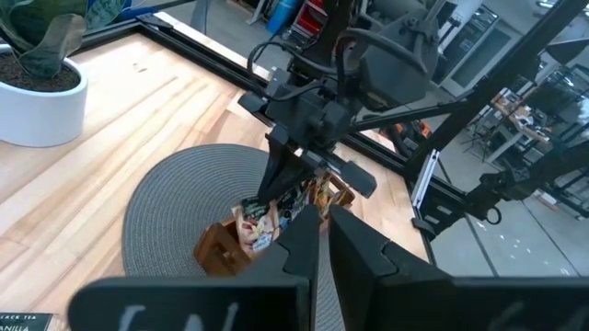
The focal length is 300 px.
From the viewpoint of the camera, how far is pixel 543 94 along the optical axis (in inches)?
180.23

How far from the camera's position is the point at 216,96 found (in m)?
0.618

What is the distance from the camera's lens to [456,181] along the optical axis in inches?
136.79

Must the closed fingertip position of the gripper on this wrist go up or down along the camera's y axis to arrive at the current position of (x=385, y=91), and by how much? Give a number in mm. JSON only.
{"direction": "up", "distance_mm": 85}

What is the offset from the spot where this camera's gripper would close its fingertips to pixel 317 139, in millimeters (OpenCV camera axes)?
(11, -50, 205)

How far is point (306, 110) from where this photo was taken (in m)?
0.302

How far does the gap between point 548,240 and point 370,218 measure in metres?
4.305

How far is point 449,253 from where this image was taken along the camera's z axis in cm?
226.9

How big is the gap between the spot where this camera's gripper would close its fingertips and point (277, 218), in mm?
262

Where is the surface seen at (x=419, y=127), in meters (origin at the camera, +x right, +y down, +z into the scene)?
(0.898, -0.301, 2.183)

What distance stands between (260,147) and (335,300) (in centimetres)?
30.0

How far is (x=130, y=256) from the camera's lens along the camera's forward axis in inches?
11.95

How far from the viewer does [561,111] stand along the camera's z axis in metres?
4.424

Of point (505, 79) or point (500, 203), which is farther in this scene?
point (500, 203)

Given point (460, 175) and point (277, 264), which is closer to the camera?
point (277, 264)

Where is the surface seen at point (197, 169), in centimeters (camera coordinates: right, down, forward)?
(-14.6, 0.2, 43.8)

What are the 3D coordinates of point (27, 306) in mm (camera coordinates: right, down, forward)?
(-217, 112, 238)

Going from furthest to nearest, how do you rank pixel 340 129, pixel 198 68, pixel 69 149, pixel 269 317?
pixel 198 68, pixel 69 149, pixel 340 129, pixel 269 317

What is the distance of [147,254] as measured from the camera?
1.031 ft

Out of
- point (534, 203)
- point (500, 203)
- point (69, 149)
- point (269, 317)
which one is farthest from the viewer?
point (534, 203)

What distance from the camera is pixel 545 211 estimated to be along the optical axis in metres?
4.508

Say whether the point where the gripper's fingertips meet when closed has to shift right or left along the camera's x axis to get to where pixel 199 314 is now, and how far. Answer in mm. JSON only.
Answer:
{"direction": "left", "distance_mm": 22}

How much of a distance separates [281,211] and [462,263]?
93.95 inches

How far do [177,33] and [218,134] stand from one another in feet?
1.118

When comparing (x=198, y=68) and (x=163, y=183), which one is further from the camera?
(x=198, y=68)

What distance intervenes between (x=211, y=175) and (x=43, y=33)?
9.57 inches

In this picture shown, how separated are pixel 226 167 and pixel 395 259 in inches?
16.91
